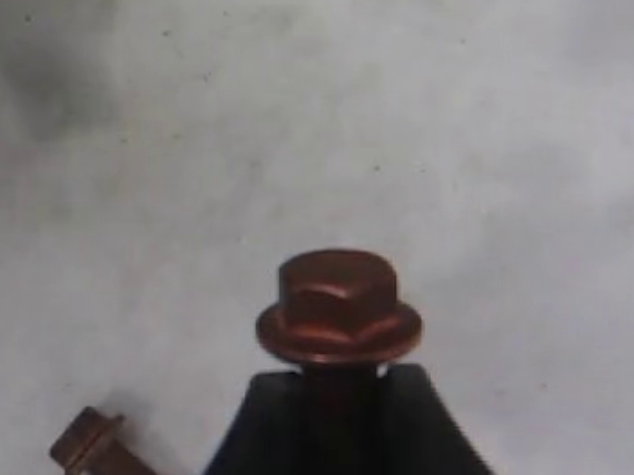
Find the depth of point (x=305, y=126). (in cm) Use a full sentence. The z-distance from the camera to point (x=305, y=126) is 22.2 centimeters.
Compute the depth of the loose bolt @ (x=117, y=466) in camera coordinates. (in cm) Use a full sentence. Along the camera's viewing axis, the loose bolt @ (x=117, y=466) is 22.1 centimeters out.
Is point (x=141, y=371) less than 10 centimeters out from the lens? Write 1 for yes and 0 for no. 0
Say the depth of point (x=126, y=6). (in cm) Use a full sentence. From the lens, point (x=126, y=6) is about 22.1 centimeters away.
How much more remote from the camera is point (x=31, y=36) than point (x=296, y=474) (cm)? Use a full sentence. Depth-wise, point (x=31, y=36) exceeds point (x=296, y=474) by 12.8 centimeters.
What's the distance to point (x=256, y=33) from the camera position (cm)? Use a full sentence. The distance from the camera to point (x=256, y=33) is 22.1 centimeters.
Measure the straight-line distance from the loose bolt @ (x=117, y=466) to point (x=305, y=126). (in cm) Use a full sentence. A string stretched from the loose bolt @ (x=117, y=466) to point (x=305, y=126) would measure 9.5 centimeters.
Is it more than 40 centimeters from the camera to point (x=561, y=116)? Write 1 for yes and 0 for no. 0
